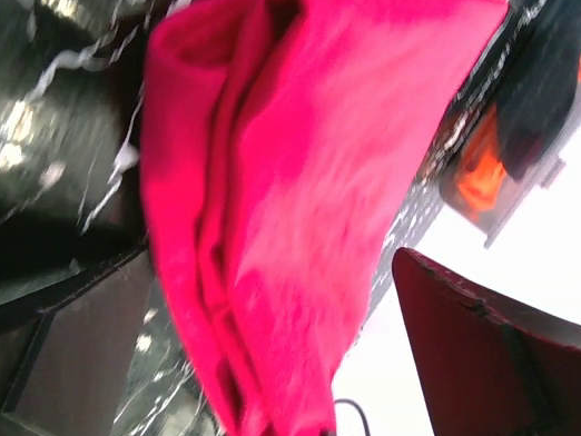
How much more must the gripper move forward for its fingers to be level with the cloth at (x=302, y=83)?
Around 2.5 centimeters.
How much do the fingers need to go left or right to get in line with the cloth at (x=302, y=83)?
Right 0.9 centimeters.
